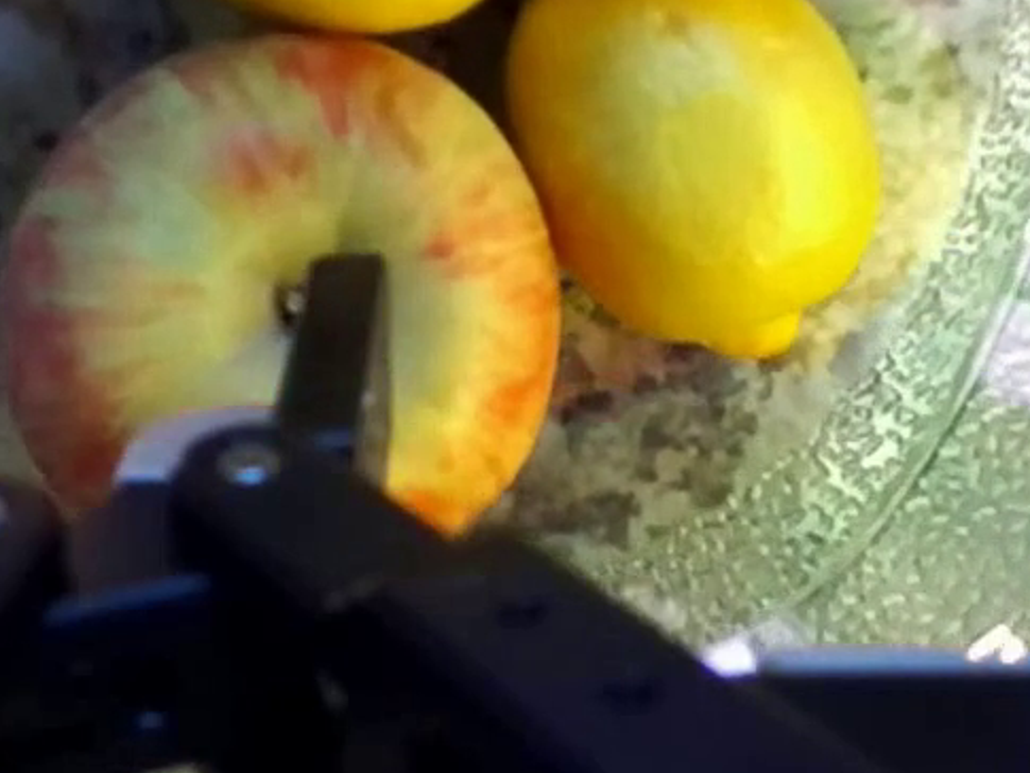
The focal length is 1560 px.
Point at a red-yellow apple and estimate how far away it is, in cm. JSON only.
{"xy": [287, 149], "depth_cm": 21.0}
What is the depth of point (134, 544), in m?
0.114
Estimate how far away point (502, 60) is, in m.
0.275
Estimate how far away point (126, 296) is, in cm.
20.2
